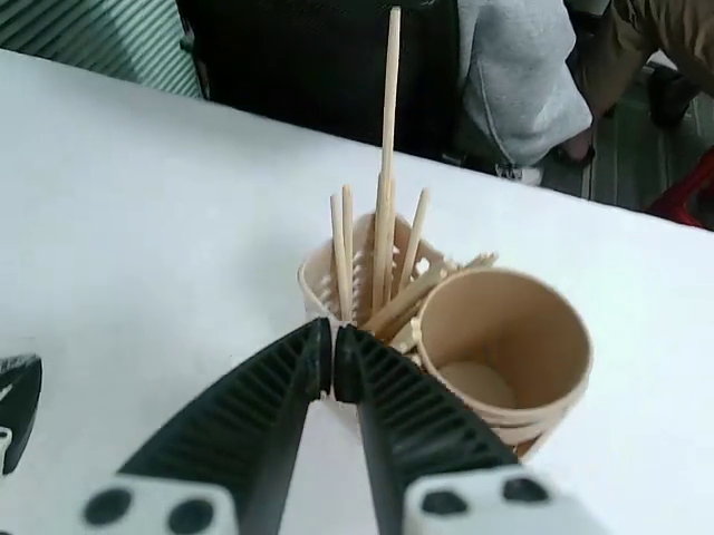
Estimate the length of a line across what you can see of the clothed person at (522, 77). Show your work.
Physical size ≈ 10.8 cm
Opposite edges: (463, 89), (568, 68)
Size in the image = √((568 - 463)² + (89 - 68)²) = 107 px
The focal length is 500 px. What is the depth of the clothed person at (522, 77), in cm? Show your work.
Distance = focal length × physical size / size in the image = 500 × 10.8 / 107 = 50.5 cm
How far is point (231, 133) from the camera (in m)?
0.584
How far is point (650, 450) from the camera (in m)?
0.376
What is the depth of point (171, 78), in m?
1.181
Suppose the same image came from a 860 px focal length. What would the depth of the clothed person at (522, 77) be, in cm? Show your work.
Distance = focal length × physical size / size in the image = 860 × 10.8 / 107 = 86.8 cm
